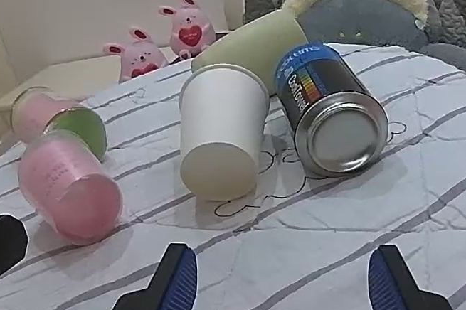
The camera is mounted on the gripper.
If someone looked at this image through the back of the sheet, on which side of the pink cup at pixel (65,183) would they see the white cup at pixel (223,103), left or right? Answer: Left
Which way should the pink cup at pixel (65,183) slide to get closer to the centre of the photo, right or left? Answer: Right
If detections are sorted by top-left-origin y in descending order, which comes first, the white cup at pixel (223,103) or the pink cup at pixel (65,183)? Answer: The pink cup
